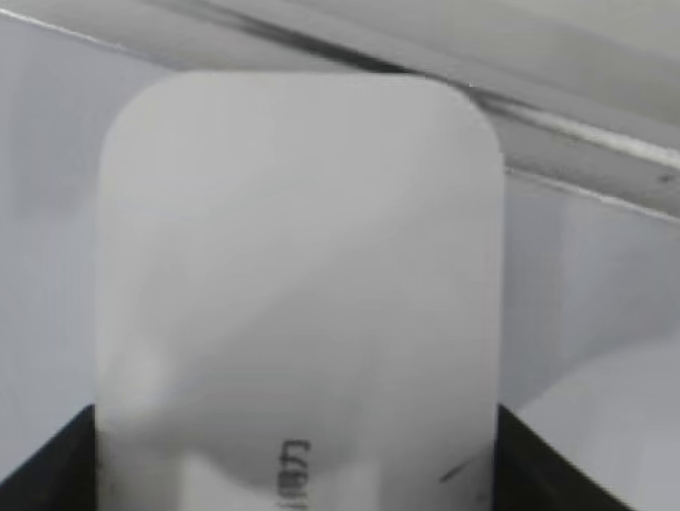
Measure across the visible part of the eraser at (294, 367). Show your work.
Physical size ≈ 5.9 cm
Endpoints: (98, 364), (499, 372)
Size in the image = √((499 − 98)² + (372 − 364)²) = 401 px
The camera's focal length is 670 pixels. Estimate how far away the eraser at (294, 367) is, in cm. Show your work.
Depth = focal length × physical size / size in the image = 670 × 5.9 / 401 = 9.9 cm
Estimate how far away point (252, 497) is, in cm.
10.0
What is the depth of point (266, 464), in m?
0.10
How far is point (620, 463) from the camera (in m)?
0.14
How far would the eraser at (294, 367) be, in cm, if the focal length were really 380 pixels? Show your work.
Depth = focal length × physical size / size in the image = 380 × 5.9 / 401 = 5.6 cm
